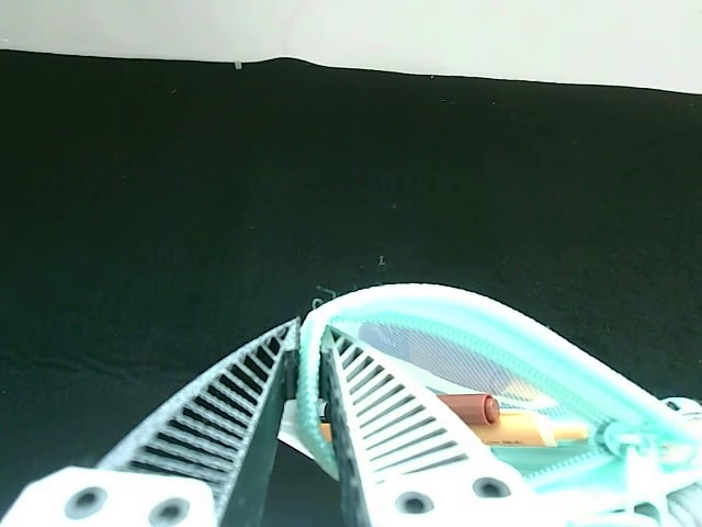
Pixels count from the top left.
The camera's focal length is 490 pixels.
At what distance from the camera does the point at [249, 428] appear (cm)? Number only.
Answer: 10.0
At what distance from the camera does the point at [348, 371] appear (cm)? Number only.
Answer: 11.4
At what distance from the camera does the zipper slider at [635, 440] appear (cm)? Number only.
Answer: 12.8
At what distance from the camera does the orange pen at [527, 432] appear (cm)? Number only.
Answer: 14.3
At what distance from the camera does the point at [316, 20] appear (cm)? Number only.
Answer: 38.9
At what distance from the camera does the point at [129, 486] appear (cm)? Number only.
Answer: 7.4
Checking: how far is the point at [177, 323] from my camera right now (cm)? Number only.
Answer: 29.9
From the camera, how far is the point at [155, 200] (cm)? Number only.
Answer: 33.0
